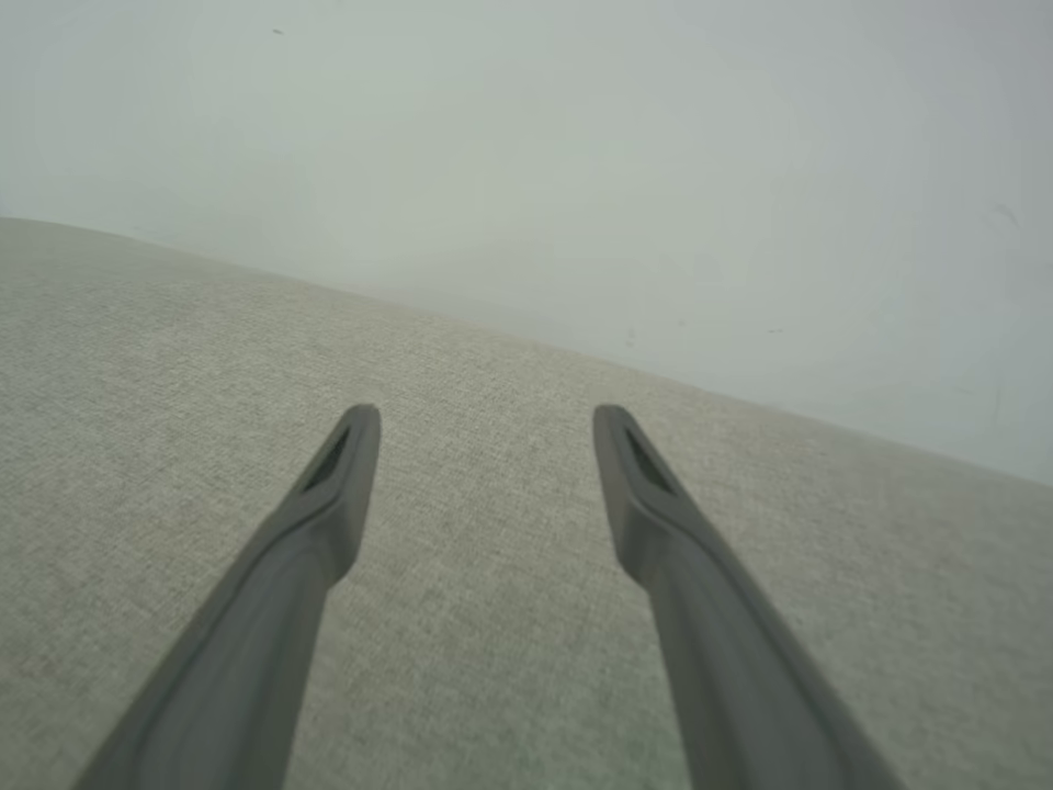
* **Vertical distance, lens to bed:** 12 cm
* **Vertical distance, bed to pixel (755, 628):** 6 cm
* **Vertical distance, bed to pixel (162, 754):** 6 cm
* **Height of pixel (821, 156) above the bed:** 11 cm
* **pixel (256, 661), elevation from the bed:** 5 cm
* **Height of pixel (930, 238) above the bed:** 7 cm
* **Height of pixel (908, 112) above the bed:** 14 cm
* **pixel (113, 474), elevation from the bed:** 0 cm
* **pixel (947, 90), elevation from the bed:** 16 cm
